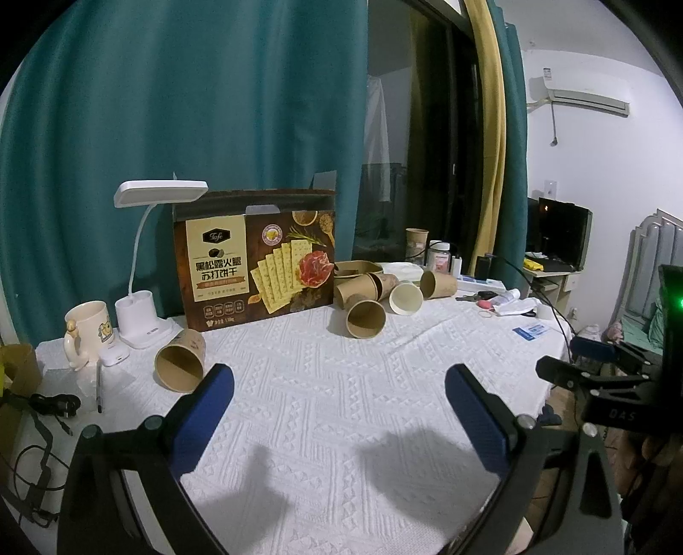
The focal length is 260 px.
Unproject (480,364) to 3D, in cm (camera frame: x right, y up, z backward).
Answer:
(24.5, -12.6, -39.4)

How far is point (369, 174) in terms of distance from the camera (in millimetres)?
1491

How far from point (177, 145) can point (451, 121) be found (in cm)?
124.4

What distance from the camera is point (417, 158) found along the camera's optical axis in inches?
50.02

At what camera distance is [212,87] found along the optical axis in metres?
0.38

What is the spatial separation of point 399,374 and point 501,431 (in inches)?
13.13

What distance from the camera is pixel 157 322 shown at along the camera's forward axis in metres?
0.44

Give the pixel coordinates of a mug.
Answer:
(88, 329)

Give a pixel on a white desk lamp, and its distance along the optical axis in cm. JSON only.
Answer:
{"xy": [138, 317], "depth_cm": 39.3}

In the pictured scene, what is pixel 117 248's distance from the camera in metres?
0.39

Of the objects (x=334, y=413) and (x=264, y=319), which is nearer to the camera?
(x=334, y=413)

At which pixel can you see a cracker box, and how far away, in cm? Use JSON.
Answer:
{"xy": [256, 261], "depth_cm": 48.2}

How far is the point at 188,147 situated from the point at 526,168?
1.35 metres

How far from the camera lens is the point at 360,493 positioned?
0.650ft

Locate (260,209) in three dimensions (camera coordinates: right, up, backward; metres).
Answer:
(-0.143, 0.150, -0.452)

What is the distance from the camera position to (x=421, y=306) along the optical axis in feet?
2.00

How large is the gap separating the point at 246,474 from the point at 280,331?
12.03 inches

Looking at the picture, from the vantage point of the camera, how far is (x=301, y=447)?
0.25 meters

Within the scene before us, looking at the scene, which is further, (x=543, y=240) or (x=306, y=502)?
(x=543, y=240)

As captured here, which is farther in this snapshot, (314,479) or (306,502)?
(314,479)
